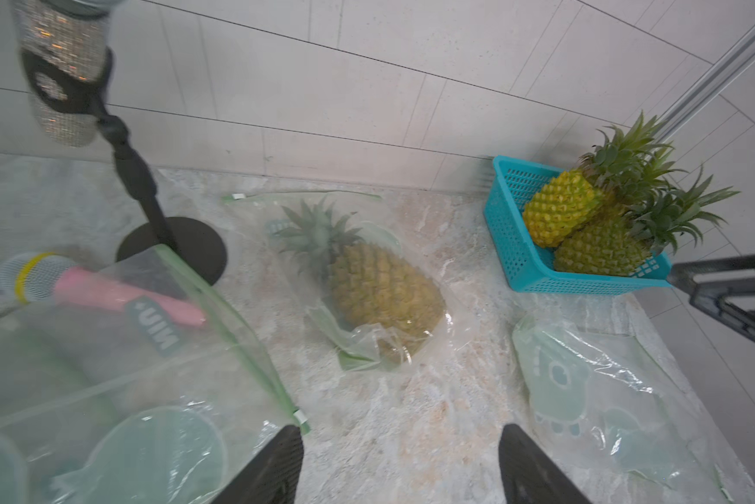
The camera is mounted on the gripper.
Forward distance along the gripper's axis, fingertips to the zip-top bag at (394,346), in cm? Something like 16.7 cm.
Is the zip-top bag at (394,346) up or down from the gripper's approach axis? Move the gripper down.
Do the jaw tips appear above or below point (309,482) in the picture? In the picture, the jaw tips are above point (309,482).
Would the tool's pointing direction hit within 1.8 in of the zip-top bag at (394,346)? No
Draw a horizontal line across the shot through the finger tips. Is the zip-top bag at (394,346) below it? No.
